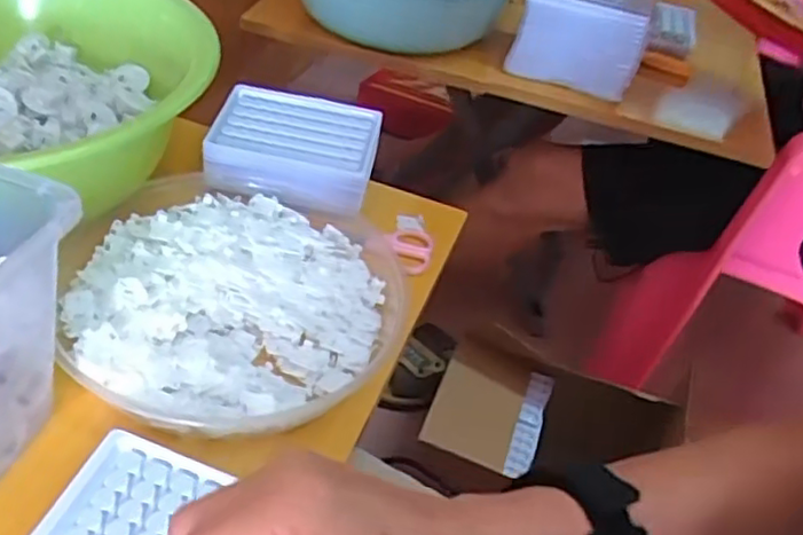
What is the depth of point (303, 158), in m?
0.589
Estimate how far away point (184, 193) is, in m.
0.483
